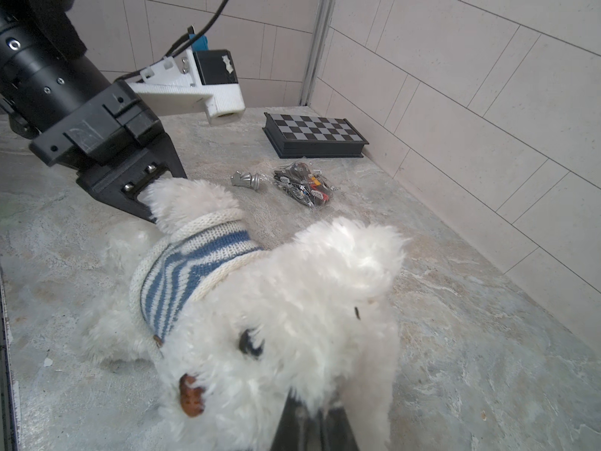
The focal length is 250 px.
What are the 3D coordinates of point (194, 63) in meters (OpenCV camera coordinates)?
(-0.082, -0.116, 0.207)

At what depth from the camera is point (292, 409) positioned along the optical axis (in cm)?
6.9

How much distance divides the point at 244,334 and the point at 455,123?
626 mm

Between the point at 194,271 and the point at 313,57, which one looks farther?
the point at 313,57

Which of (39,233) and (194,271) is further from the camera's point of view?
(39,233)

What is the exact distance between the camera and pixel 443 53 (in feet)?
1.786

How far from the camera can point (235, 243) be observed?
15.1cm

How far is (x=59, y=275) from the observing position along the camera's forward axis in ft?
0.980

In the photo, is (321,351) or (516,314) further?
(516,314)

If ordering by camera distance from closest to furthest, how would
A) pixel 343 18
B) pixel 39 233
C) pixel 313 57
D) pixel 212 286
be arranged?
pixel 212 286 → pixel 39 233 → pixel 343 18 → pixel 313 57

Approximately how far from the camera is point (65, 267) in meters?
0.307

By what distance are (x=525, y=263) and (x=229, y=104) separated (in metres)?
0.612

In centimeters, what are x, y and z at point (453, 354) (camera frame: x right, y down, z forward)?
(22.4, 17.7, 35.4)

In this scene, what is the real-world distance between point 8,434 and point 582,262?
2.584 ft

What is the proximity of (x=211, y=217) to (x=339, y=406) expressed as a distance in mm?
125

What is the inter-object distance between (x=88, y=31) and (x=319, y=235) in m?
0.663

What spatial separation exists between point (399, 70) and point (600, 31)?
0.323 m

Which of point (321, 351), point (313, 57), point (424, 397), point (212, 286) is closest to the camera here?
point (321, 351)

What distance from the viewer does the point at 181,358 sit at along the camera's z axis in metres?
0.108

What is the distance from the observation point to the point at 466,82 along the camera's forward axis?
1.711 feet

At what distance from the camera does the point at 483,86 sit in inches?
19.74

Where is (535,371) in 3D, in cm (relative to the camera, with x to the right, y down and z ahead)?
(36.3, 21.1, 36.8)

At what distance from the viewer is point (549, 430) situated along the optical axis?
1.022 feet
